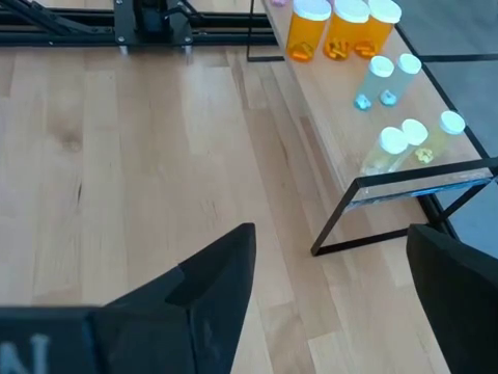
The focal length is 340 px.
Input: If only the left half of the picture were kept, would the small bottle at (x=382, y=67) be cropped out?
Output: Yes
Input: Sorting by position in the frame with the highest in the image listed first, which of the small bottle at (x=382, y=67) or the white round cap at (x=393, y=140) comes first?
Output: The small bottle
